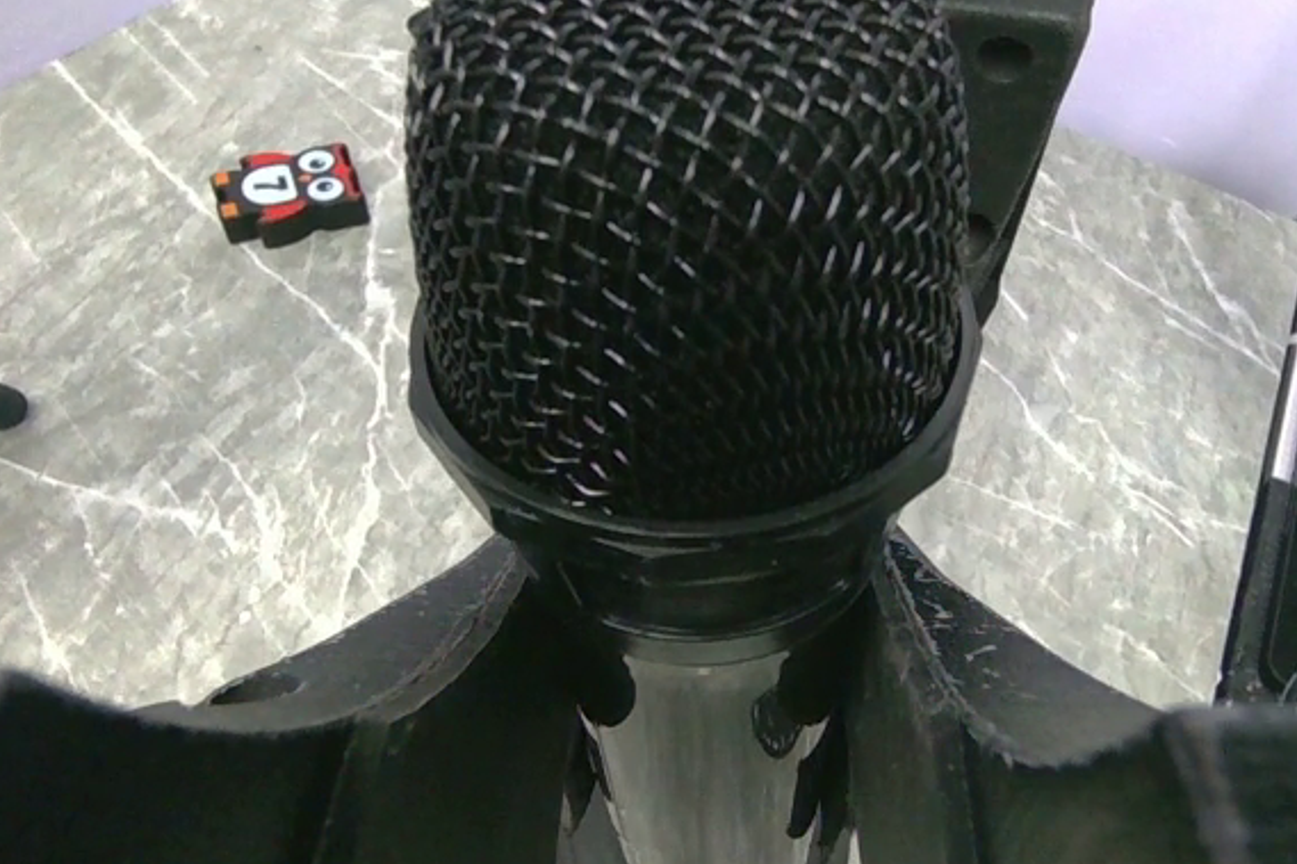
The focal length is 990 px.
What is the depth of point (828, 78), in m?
0.069
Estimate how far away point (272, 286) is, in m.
0.488
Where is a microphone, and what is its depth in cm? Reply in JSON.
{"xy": [694, 345], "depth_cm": 7.3}
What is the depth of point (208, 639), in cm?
37.6
